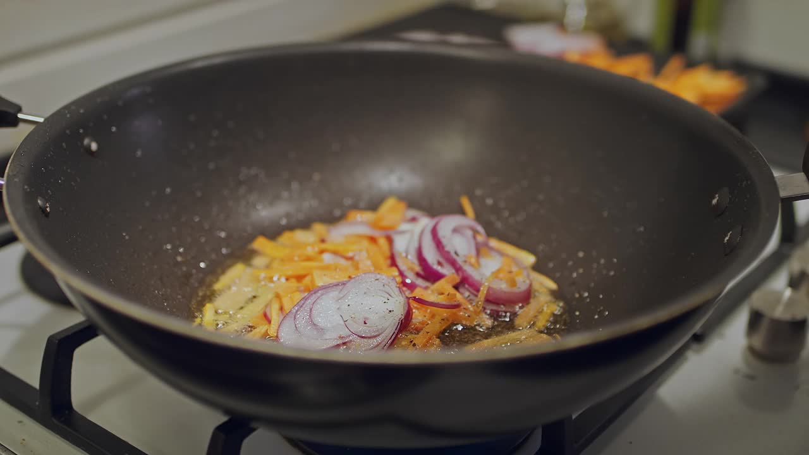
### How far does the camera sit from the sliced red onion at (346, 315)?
Estimated at 16.1 inches.

